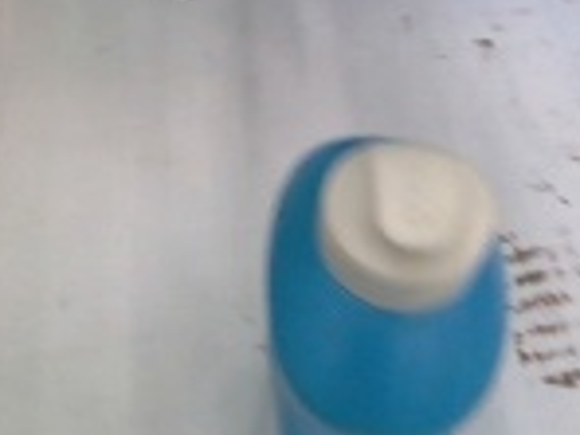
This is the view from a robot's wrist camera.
**Question:** What's the camera depth reading for the spot at (436, 409)?
(1) 0.120 metres (2) 0.179 metres (3) 0.080 metres (4) 0.053 metres
**Answer:** 2

**Question:** What's the camera depth reading for the spot at (562, 193)?
(1) 0.403 metres (2) 0.851 metres (3) 0.191 metres (4) 0.090 metres
**Answer:** 1

**Question:** What's the camera depth reading for the spot at (162, 268)?
(1) 0.721 metres (2) 0.371 metres
**Answer:** 2

**Question:** What's the camera depth reading for the spot at (311, 123)?
(1) 0.221 metres (2) 0.118 metres (3) 0.417 metres (4) 0.784 metres
**Answer:** 3

**Question:** What's the camera depth reading for the spot at (405, 241)?
(1) 0.071 metres (2) 0.033 metres (3) 0.155 metres
**Answer:** 3

